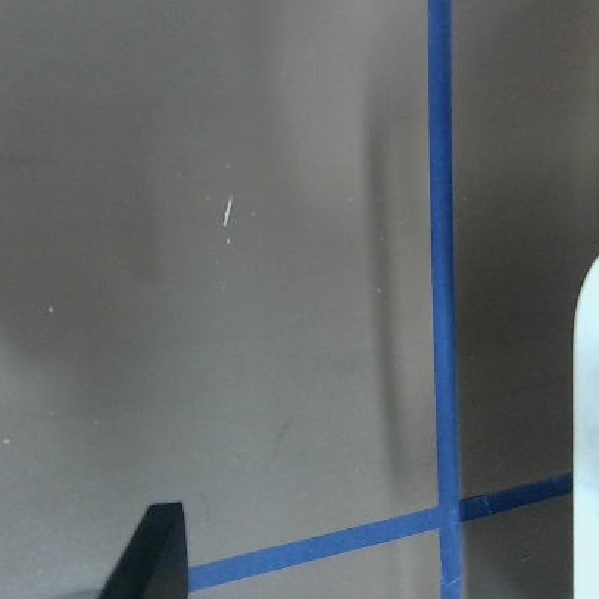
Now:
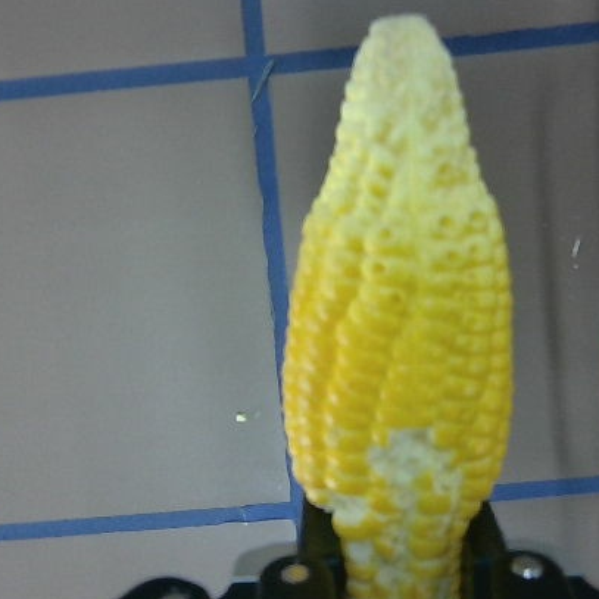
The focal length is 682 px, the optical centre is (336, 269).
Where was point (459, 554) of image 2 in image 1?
moved
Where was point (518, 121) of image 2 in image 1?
[131, 7]
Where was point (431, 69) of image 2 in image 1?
moved
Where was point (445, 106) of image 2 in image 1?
moved
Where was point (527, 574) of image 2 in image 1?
on the gripper
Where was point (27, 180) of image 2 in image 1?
out of view
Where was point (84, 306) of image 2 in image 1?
out of view
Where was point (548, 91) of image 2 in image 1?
out of view
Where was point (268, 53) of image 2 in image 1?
out of view
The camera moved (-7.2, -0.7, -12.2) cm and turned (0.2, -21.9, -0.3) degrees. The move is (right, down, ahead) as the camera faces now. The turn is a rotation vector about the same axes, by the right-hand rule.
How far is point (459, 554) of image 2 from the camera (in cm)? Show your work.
Match in image 1: it moved, so can't triangulate
Depth ≈ 12.8 cm
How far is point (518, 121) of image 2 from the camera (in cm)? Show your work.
Match in image 1: (131, 7)
Lens distortion: small
Without the rotation = (131, 7) rotated by (-0.2, 21.9, 0.3) degrees = (399, 19)
Parallax in x = 399 − 518 = -119 px
Pixels from centre = 399 − 336 = 63 px
Depth = (focal length × move right − pixels from centre × move ahead) / parallax = (682 × (-7.2) − 63 × (-12.2)) / (-119) = (-4910.4 − (-768.6)) / (-119) = -4141.8 / (-119) = 34.8 cm
